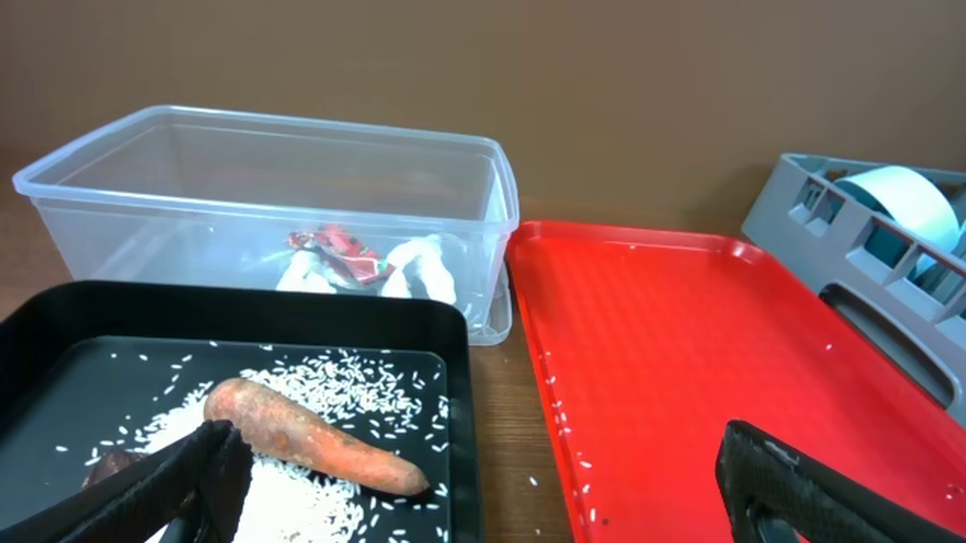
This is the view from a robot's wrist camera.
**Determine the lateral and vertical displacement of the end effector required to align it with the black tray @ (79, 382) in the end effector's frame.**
left 24cm; down 12cm

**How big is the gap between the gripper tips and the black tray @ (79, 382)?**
32cm

